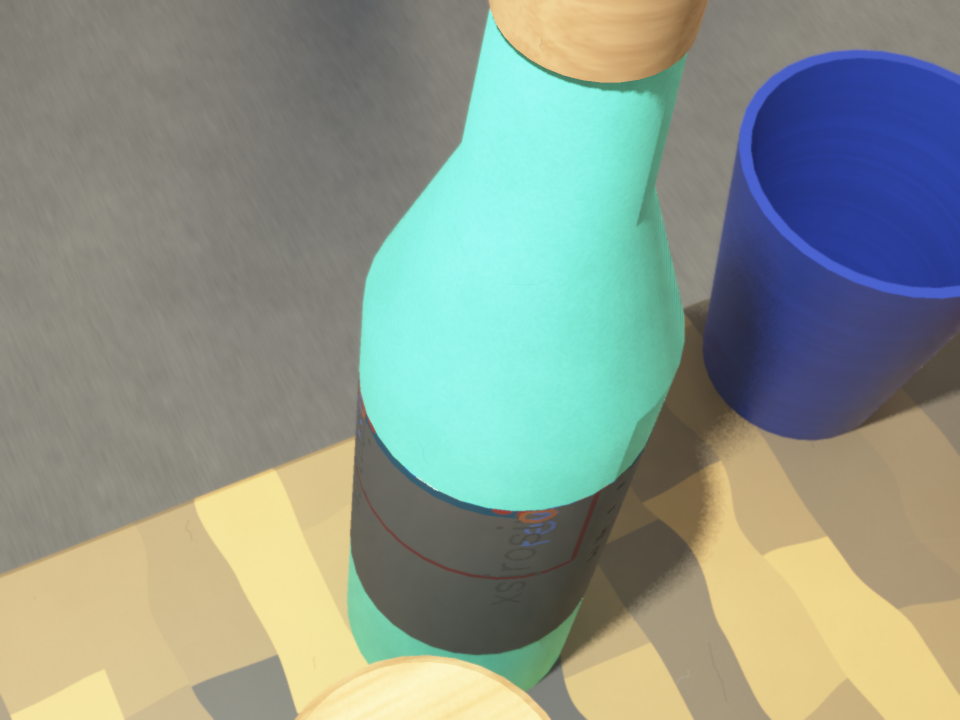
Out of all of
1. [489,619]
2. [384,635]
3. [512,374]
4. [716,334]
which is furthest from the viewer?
[716,334]

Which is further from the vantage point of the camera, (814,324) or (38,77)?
(38,77)

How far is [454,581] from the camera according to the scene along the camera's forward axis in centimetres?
29.5

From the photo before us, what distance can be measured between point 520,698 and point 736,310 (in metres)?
0.160

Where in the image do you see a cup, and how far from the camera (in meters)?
(860, 207), 0.413 meters

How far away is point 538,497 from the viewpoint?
0.858 ft

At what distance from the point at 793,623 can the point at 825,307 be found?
9.2cm

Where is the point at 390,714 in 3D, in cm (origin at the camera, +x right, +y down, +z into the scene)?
(-1.6, 6.3, 25.1)

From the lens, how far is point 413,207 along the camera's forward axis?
0.249 metres

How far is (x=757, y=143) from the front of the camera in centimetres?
37.6

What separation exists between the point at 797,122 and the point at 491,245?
0.190m

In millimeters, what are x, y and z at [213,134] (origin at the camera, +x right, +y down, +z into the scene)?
(-246, -208, 1307)

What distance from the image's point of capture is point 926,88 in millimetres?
379

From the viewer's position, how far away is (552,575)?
0.297 meters

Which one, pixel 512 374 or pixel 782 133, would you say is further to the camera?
pixel 782 133

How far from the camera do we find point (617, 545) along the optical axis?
391 millimetres

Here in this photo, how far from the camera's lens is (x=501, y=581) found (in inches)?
11.53
